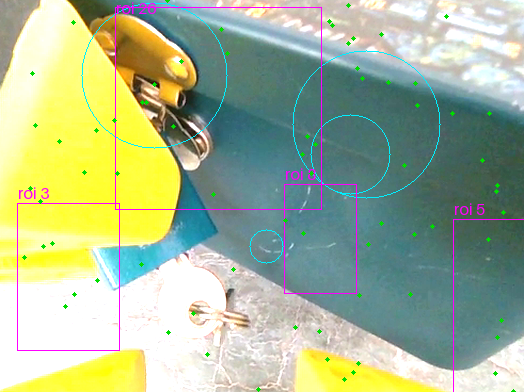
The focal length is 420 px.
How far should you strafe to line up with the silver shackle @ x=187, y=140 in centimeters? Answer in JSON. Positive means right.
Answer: {"right_cm": -0.8}
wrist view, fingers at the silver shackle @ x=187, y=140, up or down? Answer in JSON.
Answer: {"result": "up"}
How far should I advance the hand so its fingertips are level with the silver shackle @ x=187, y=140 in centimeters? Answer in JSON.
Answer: {"result_cm": 2.2}
